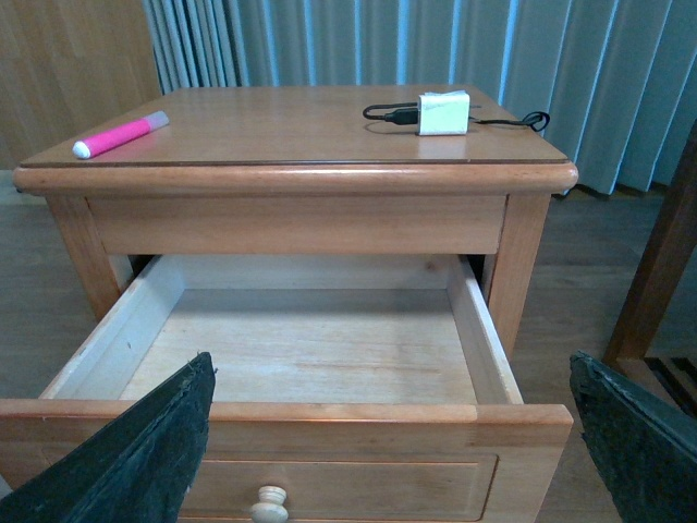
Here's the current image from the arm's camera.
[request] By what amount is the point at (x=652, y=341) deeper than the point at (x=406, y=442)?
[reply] approximately 23.2 inches
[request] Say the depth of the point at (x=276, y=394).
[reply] approximately 15.8 inches
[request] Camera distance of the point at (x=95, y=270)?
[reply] approximately 16.6 inches
